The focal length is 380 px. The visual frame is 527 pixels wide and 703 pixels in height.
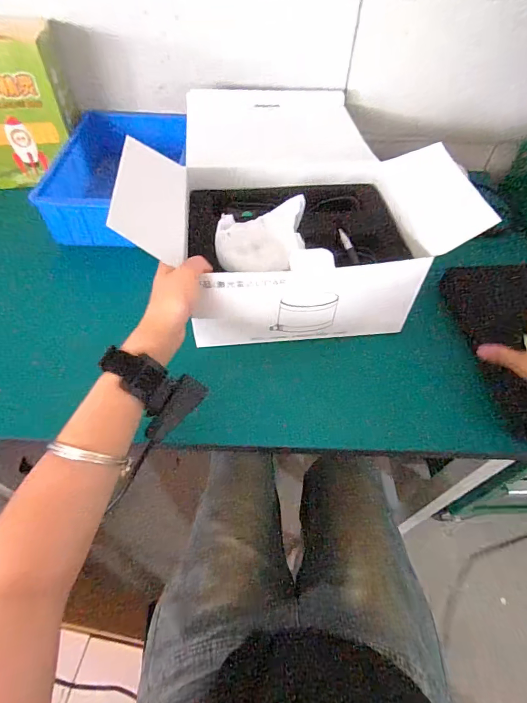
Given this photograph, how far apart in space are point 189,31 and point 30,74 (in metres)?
0.26

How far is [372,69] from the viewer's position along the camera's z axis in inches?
25.06

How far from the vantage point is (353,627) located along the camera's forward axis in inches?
18.14

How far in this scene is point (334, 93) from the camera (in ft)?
2.15

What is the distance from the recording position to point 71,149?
2.001 feet

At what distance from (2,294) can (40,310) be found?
7.1 cm

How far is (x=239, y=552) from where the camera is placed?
51.4cm

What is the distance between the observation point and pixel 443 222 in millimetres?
438

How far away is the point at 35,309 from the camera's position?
76.8 cm

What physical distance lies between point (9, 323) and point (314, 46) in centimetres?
73.5

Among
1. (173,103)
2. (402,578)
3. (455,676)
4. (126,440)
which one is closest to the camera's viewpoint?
(126,440)

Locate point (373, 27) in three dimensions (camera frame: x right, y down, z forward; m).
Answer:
(0.171, -0.505, 0.594)

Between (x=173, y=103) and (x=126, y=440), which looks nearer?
(x=126, y=440)

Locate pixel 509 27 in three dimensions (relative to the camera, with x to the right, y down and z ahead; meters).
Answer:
(0.388, -0.511, 0.602)

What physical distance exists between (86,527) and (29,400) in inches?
22.18

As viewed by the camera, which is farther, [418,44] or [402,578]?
[418,44]

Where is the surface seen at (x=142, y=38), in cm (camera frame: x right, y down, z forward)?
(-19.3, -49.8, 60.8)

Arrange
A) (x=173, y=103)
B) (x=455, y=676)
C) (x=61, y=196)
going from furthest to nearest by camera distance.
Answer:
1. (x=455, y=676)
2. (x=173, y=103)
3. (x=61, y=196)

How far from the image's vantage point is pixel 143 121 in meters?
0.68

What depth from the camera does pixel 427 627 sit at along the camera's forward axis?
1.625 ft

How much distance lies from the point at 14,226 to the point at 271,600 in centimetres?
77.6

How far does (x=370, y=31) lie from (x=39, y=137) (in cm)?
55.2
